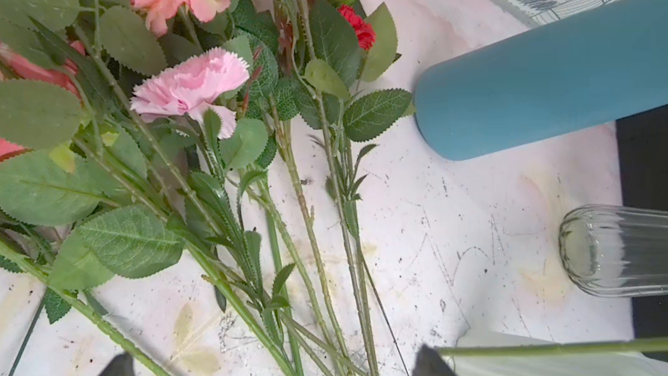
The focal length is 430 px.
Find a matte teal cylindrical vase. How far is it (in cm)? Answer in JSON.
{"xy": [565, 86], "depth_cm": 32.5}
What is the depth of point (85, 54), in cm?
23.7
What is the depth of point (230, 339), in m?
0.310
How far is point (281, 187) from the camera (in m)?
0.354
